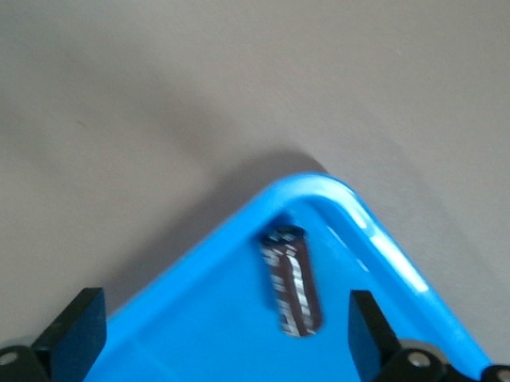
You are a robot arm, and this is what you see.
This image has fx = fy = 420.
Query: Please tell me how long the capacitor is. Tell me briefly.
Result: The true length of the capacitor, not its pixel size, is 6.6 centimeters.
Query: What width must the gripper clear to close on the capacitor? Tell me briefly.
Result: A gripper closing on the capacitor needs an opening of about 2.5 centimeters.
